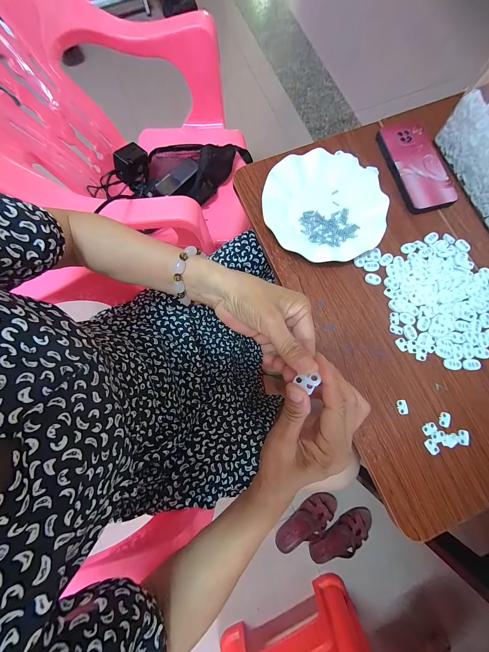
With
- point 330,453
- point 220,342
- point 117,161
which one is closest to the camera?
point 330,453

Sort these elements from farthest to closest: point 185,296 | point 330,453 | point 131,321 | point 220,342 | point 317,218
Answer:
point 220,342, point 131,321, point 317,218, point 185,296, point 330,453

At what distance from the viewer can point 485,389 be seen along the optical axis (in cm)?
32.5

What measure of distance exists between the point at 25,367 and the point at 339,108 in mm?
1535

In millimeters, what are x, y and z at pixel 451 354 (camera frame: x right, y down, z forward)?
(291, 41, 327)

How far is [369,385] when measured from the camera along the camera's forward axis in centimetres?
32.5

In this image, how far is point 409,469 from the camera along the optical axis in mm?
304

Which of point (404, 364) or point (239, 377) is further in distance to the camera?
point (239, 377)

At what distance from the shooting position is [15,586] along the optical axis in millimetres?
149

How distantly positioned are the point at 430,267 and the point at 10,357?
49.6 centimetres

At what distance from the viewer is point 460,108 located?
358 mm

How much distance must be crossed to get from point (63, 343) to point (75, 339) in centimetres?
1.5

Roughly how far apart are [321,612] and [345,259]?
3.129ft

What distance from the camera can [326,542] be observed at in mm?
727

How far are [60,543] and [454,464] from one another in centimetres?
42.5

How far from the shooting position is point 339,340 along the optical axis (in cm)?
34.1

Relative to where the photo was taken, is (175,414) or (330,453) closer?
(330,453)

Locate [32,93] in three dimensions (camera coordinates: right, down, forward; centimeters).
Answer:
(-41.9, -46.0, 46.1)

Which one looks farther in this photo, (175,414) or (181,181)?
(181,181)

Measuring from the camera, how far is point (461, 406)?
1.043 feet

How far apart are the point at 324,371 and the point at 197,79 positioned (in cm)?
86.8

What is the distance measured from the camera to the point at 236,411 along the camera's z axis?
1.462 feet

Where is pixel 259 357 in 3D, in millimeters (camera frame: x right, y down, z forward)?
(39, 82, 605)
